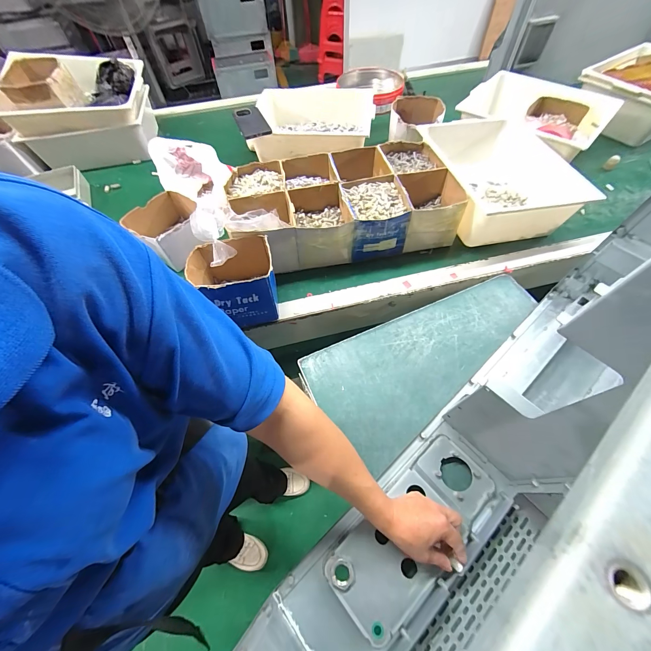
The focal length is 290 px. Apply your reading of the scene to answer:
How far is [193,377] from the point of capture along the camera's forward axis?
231mm

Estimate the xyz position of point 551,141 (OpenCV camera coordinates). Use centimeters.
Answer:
(58.7, -47.7, 74.8)

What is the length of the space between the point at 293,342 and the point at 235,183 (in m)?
0.41

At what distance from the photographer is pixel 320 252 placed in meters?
0.63

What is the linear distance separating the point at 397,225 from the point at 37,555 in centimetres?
63.6

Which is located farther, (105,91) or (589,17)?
(589,17)

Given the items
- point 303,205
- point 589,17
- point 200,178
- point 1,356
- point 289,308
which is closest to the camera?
point 1,356

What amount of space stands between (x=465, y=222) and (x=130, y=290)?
0.68m

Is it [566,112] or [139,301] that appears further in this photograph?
[566,112]

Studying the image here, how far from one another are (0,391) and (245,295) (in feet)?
1.27

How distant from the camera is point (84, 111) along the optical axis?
2.714ft

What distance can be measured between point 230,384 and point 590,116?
112.5 cm

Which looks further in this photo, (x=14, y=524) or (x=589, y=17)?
(x=589, y=17)

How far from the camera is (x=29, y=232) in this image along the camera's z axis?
150 millimetres

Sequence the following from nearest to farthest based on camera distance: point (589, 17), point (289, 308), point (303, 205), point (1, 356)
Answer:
1. point (1, 356)
2. point (289, 308)
3. point (303, 205)
4. point (589, 17)

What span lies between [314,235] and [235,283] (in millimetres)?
203

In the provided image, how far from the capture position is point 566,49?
1.07 metres

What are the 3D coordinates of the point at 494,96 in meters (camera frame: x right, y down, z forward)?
(0.511, -0.694, 0.874)

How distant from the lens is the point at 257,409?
27.2 cm

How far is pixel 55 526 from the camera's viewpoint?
16.5cm

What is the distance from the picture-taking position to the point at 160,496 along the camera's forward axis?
0.32 m

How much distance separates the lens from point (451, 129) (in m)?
0.78

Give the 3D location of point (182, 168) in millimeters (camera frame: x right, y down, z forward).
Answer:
(-397, -438, 805)
